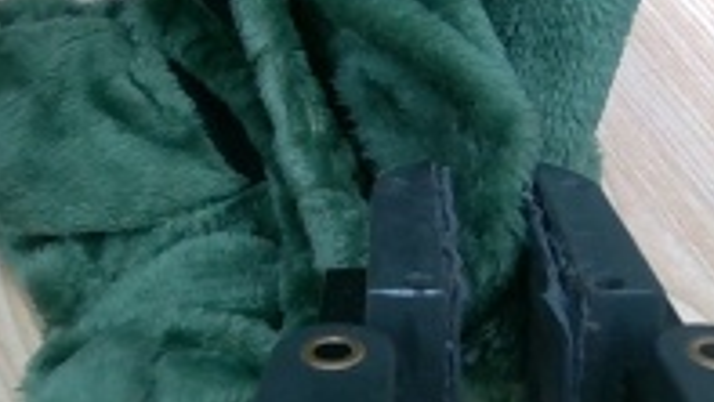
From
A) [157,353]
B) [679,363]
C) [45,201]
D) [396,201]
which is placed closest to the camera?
[679,363]

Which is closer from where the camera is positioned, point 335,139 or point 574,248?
point 574,248

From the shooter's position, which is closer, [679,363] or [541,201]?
[679,363]

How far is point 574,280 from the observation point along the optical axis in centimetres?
7.7

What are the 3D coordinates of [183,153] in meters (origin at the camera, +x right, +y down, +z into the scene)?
(-0.037, -0.010, 0.173)

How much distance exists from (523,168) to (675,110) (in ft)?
0.45

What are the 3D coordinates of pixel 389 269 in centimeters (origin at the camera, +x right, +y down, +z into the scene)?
(0.3, 0.7, 7.8)

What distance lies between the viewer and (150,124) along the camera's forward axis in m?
0.17

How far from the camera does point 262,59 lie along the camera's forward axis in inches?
4.39

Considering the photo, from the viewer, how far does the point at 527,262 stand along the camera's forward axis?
0.297 ft

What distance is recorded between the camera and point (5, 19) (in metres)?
0.19

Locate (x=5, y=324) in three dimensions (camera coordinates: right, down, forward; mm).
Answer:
(-77, 27, 181)

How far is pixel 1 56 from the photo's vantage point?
0.583 feet

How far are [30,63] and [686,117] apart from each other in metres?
0.17

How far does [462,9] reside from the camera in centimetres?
10.0

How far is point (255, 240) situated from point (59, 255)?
1.61 inches

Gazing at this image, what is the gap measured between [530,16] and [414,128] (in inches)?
0.87

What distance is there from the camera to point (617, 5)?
0.11m

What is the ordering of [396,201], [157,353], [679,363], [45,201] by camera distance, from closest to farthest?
[679,363] < [396,201] < [157,353] < [45,201]

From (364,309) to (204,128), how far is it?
0.344ft

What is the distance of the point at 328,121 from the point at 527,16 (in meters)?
0.03

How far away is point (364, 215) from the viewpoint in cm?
10.4

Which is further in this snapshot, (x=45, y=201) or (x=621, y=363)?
(x=45, y=201)
